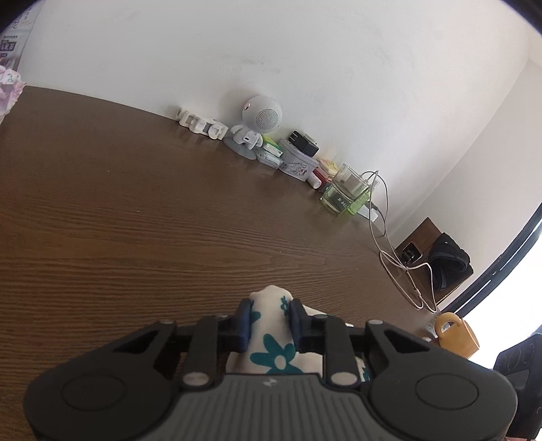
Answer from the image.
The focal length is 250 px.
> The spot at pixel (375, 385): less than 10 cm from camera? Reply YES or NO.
YES
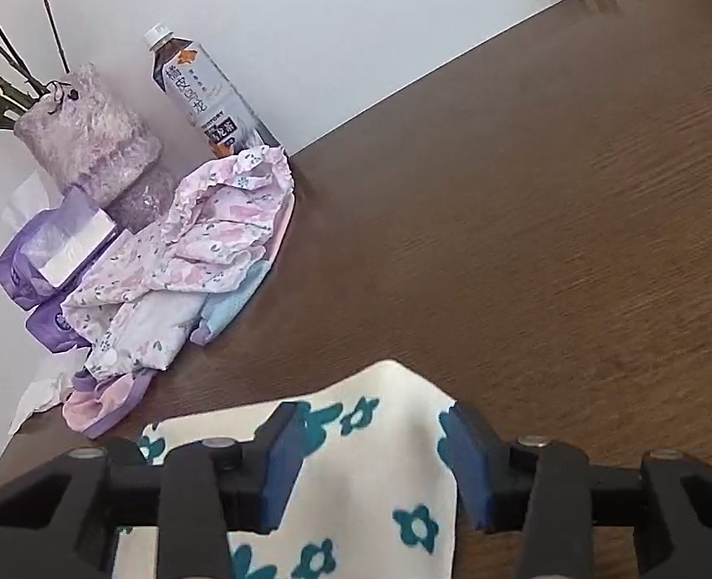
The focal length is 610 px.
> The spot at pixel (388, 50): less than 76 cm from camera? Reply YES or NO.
YES
